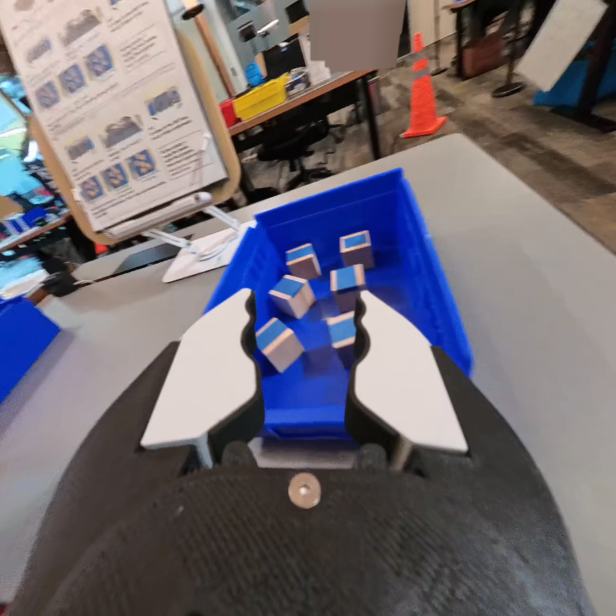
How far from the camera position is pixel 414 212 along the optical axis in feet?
0.839

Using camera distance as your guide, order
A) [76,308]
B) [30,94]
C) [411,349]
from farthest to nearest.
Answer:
[76,308] → [30,94] → [411,349]

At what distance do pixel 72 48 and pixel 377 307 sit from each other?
2.047 ft

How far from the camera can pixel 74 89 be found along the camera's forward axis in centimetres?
41.5

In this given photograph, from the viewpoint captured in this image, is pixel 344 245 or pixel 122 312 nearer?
pixel 344 245

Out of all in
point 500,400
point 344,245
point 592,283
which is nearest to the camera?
point 500,400

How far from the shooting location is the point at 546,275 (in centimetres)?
27.4

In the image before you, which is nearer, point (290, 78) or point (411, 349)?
point (411, 349)

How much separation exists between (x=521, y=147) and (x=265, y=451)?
2394 mm

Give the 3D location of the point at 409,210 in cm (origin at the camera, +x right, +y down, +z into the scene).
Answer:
(10.8, -10.4, 28.3)

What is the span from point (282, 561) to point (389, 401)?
1.71 inches

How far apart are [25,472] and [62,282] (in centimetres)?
59.8

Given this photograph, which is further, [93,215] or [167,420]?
[93,215]

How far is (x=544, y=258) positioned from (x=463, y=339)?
228 millimetres

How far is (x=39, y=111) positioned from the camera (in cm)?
43.6

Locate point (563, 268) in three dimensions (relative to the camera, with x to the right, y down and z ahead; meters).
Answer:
(0.262, -0.041, 0.273)

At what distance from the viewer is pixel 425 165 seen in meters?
0.533

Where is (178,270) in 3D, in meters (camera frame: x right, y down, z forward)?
(-0.295, -0.085, 0.601)

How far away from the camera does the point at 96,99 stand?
0.413 m

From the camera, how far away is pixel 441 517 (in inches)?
1.87

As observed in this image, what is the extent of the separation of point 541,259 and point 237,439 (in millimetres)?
361

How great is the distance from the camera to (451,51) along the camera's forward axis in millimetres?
4144

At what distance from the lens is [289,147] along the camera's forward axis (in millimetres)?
2036
